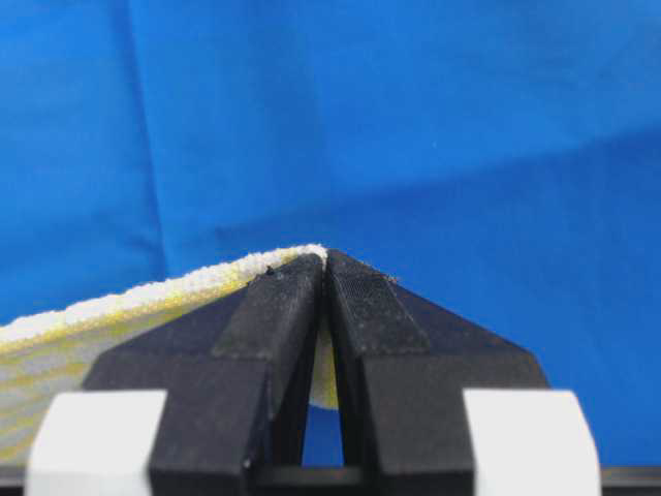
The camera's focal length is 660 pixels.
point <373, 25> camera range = 30.2 centimetres
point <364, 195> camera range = 27.7 centimetres
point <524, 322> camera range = 25.2 centimetres
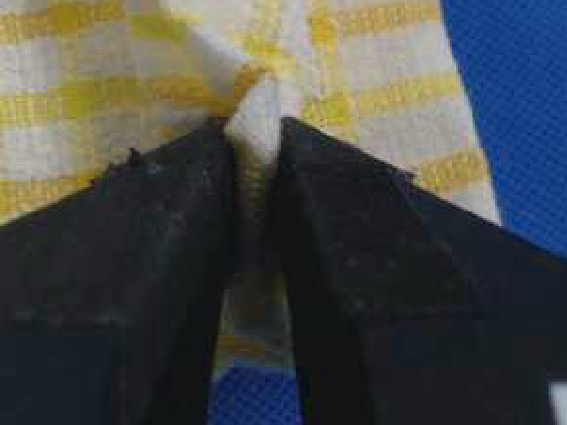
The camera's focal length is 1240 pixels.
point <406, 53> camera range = 19.2 centimetres
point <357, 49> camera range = 19.2 centimetres
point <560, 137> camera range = 20.2 centimetres
